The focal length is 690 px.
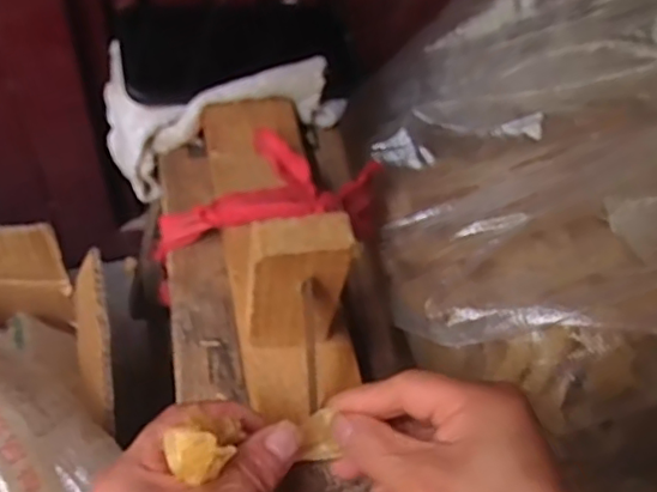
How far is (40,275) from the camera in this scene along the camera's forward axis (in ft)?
1.73

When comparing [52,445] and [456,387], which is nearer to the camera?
[456,387]

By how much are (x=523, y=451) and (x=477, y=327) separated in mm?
141

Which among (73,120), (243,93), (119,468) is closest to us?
(119,468)

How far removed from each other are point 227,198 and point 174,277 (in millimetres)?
57

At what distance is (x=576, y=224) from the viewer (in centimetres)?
47.9

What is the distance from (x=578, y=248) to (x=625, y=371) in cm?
8.5

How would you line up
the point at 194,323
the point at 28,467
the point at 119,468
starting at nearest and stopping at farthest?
1. the point at 119,468
2. the point at 28,467
3. the point at 194,323

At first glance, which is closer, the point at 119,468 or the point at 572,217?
the point at 119,468

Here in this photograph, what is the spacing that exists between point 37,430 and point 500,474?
253 millimetres

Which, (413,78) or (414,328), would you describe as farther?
(413,78)

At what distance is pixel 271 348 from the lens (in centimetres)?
36.7

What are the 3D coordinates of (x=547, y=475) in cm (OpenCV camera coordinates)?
(8.2, 8.7, 26.8)

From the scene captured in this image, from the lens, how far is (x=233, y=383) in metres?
0.38

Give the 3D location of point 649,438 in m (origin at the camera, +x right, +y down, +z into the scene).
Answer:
(0.201, 0.122, 0.456)

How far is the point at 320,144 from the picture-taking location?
0.48 meters

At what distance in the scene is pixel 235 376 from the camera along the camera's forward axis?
384 millimetres

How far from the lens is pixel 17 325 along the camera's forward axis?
1.765ft

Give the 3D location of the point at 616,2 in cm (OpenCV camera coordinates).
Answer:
(18.4, -15.6, 46.8)

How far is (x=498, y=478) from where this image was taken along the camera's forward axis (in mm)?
267

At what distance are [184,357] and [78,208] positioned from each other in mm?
333

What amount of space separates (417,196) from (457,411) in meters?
0.24

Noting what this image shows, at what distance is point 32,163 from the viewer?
1.930ft
